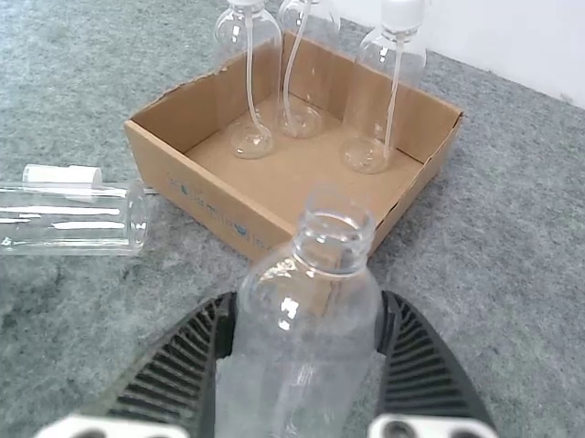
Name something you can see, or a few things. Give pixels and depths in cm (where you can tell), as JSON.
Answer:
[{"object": "upright open-necked bottle", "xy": [312, 291], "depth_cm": 12.6}, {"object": "clear uncapped bottle", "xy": [69, 217]}, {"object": "cardboard box", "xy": [187, 169], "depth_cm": 22.7}]

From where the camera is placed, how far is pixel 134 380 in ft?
0.29

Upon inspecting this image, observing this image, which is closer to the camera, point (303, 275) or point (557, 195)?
point (303, 275)

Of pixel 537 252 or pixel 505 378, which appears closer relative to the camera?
pixel 505 378

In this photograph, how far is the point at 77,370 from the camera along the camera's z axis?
20.9 cm

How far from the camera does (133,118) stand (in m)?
0.25

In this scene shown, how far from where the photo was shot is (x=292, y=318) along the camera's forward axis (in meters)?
0.12

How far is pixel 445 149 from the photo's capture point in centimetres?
28.0

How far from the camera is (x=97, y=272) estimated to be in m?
0.24

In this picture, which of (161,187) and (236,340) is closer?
(236,340)

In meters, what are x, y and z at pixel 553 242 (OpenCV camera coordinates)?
(0.173, 0.015, 0.284)

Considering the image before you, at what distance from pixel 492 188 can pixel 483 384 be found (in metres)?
0.15

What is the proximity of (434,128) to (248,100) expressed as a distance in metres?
0.13

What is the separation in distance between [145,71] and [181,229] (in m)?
0.18

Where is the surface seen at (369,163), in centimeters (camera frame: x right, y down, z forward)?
(5.1, -4.2, 30.8)

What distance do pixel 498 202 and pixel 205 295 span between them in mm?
218

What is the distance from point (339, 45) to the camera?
41.8 cm

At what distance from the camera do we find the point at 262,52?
0.25m
